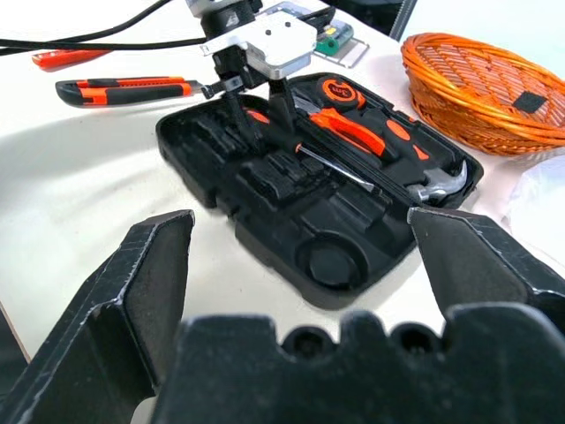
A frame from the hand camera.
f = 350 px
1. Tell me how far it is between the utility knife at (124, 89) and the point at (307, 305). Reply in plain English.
Looks like 29.1 centimeters.
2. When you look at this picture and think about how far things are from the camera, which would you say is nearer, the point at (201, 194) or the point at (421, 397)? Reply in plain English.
It's the point at (421, 397).
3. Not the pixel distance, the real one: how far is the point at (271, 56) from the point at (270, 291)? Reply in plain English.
Roughly 17.3 centimeters.
